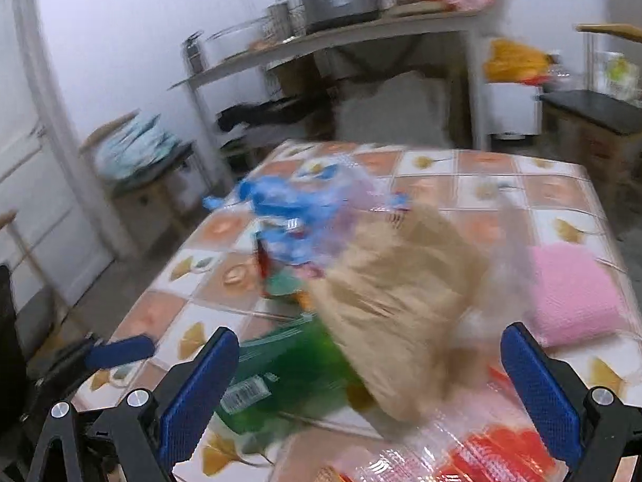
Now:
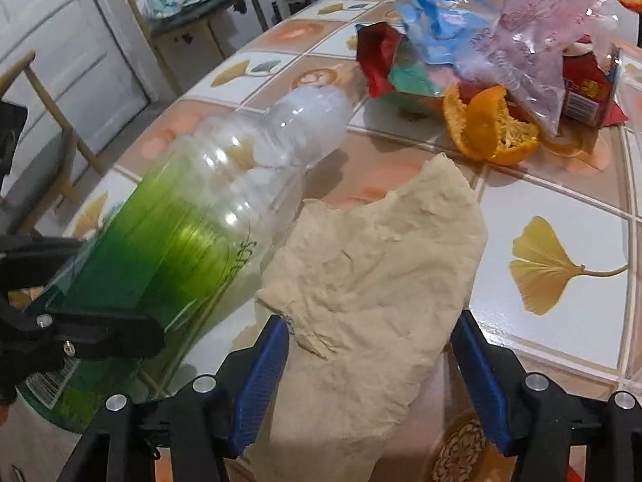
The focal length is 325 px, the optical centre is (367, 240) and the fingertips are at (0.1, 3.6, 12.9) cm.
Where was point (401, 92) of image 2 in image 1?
[272, 295]
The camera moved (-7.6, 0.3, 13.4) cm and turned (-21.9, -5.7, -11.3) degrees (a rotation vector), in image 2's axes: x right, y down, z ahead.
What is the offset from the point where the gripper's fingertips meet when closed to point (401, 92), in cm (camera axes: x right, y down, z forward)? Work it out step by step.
Same point in image 1: (272, 295)
Lens distortion: too large to triangulate
Depth ≈ 16.6 cm
Right of the camera ≈ 1.9 cm
Down from the camera ≈ -8.2 cm
Offset = (right, down, depth) - fingertips = (1.9, -8.2, 16.6) - (0.1, 3.6, 12.9) = (1.8, -11.8, 3.7) cm
If I closed now, would that point be between the fingertips? no
